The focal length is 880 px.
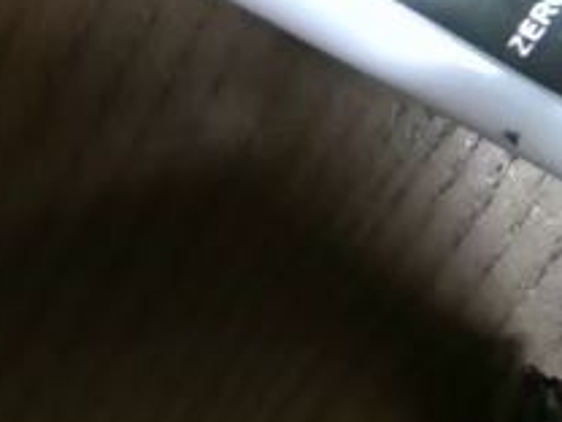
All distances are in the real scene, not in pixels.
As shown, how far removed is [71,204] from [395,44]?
3.6 centimetres

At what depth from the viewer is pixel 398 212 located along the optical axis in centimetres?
9.5

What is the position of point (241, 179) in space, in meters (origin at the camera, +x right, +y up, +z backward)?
(-0.004, 0.003, -0.089)

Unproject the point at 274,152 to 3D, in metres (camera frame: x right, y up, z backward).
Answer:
(-0.001, 0.006, -0.089)

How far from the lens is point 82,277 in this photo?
9.0 cm

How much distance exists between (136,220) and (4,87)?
1.9 cm

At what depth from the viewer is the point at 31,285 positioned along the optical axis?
0.09 metres

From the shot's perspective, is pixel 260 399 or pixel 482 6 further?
pixel 260 399

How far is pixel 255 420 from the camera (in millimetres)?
101

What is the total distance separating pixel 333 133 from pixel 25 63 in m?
0.03

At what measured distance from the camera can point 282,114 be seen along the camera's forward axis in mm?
87

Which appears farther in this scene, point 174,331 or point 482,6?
point 174,331

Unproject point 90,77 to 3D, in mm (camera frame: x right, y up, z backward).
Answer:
(-18, 13, -81)

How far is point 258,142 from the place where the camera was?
88mm

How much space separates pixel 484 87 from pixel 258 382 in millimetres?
43

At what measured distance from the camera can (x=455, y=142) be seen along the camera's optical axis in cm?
9.3

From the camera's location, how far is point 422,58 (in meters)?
0.07

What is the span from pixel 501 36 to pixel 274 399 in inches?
1.92

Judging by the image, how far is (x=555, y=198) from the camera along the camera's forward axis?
0.322 ft

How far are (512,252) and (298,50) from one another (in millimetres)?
33
